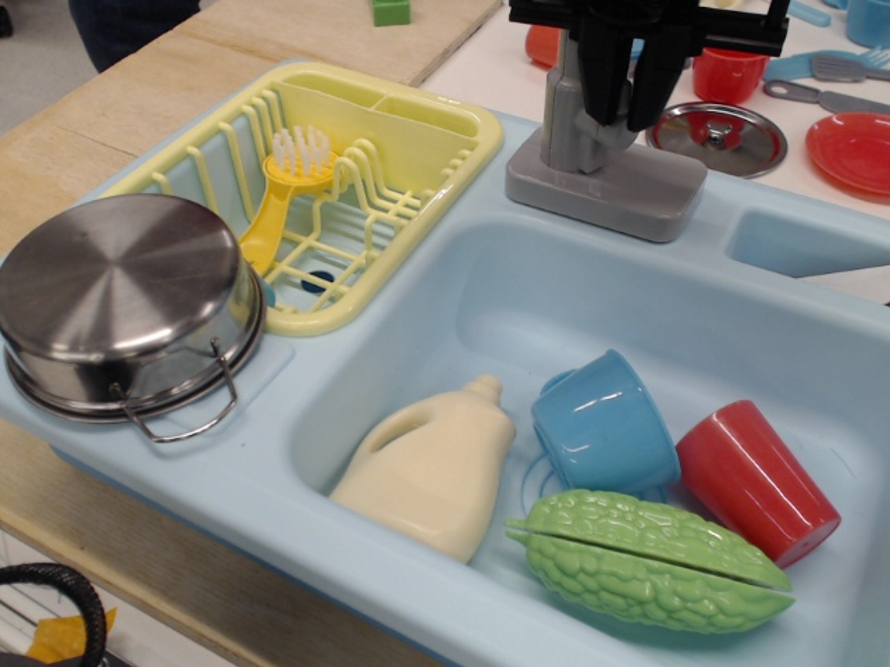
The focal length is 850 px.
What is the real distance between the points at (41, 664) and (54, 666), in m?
0.004
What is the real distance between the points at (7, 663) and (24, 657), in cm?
0.5
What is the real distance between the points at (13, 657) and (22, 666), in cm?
0.5
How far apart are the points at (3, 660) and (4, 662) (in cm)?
0.1
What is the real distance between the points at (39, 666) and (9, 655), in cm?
1.1
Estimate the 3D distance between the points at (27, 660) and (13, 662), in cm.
0.4
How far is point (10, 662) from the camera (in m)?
0.26
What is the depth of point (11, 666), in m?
0.26
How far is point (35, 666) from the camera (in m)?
0.26
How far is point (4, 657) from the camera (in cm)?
25.9
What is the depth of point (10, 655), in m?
0.26
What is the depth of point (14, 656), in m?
0.26
